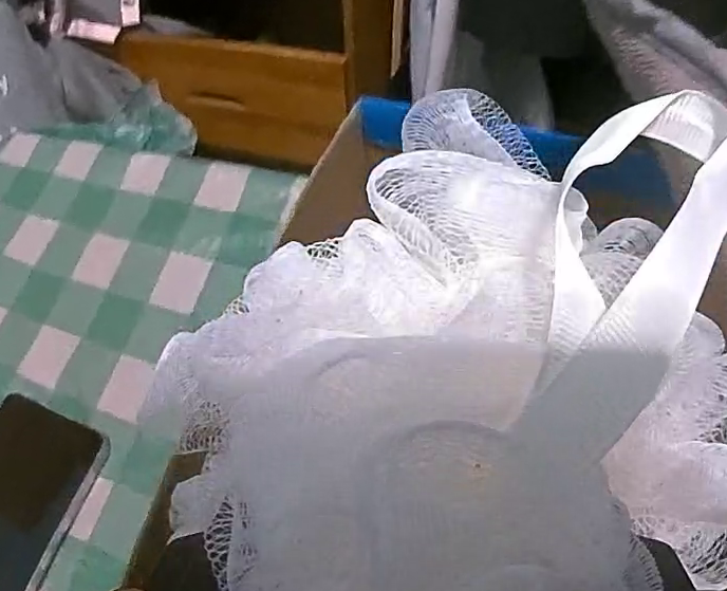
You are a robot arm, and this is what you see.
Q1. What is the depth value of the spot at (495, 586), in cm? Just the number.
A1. 8.0

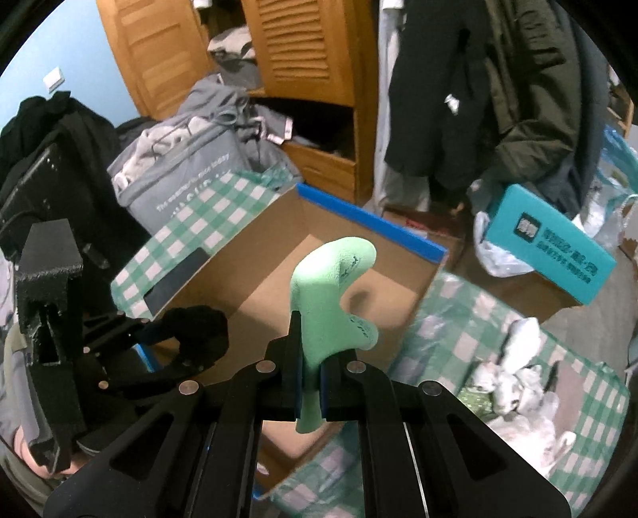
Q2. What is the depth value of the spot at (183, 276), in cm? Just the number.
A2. 42.0

